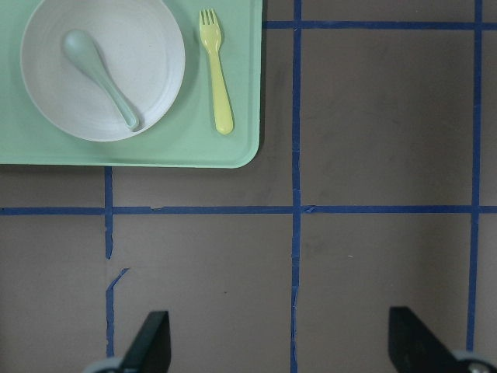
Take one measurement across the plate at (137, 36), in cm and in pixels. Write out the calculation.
Actual size ≈ 20.1 cm
Edge pixels: (21, 70), (184, 70)
Apparent size = 184 - 21 = 163 px
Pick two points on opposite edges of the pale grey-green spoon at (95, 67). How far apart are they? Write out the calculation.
Actual size ≈ 14.3 cm
Edge pixels: (67, 32), (139, 122)
Apparent size = sqrt((139 - 67)^2 + (122 - 32)^2) = 115 px
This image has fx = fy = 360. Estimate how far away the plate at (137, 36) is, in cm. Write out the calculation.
Distance from the camera = focal length * actual size / apparent size = 360 * 20.1 / 163 = 44.4 cm
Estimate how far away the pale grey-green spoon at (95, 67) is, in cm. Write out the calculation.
Distance from the camera = focal length * actual size / apparent size = 360 * 14.3 / 115 = 44.8 cm
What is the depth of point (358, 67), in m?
0.47
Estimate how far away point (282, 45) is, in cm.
46.3
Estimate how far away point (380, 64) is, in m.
0.47
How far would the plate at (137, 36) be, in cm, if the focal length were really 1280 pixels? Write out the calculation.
Distance from the camera = focal length * actual size / apparent size = 1280 * 20.1 / 163 = 157.8 cm
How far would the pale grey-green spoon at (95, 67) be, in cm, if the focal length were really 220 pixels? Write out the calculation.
Distance from the camera = focal length * actual size / apparent size = 220 * 14.3 / 115 = 27.4 cm
